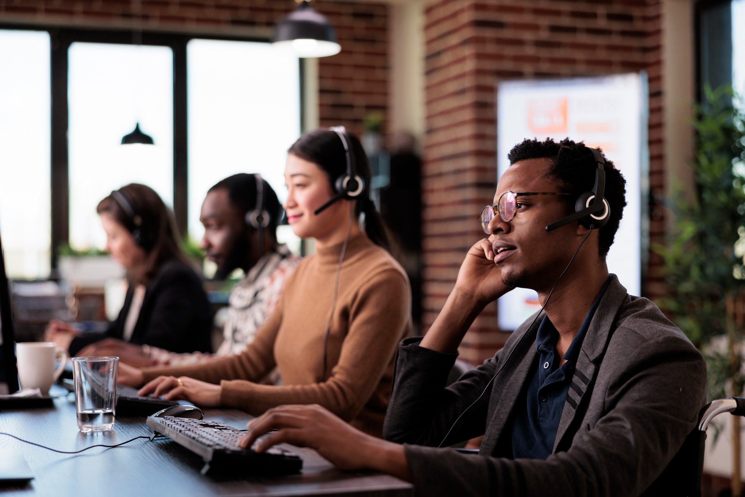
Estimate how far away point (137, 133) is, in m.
4.375
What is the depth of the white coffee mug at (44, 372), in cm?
186.7
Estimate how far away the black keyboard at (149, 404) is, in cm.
154.8
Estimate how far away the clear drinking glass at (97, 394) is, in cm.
132.2
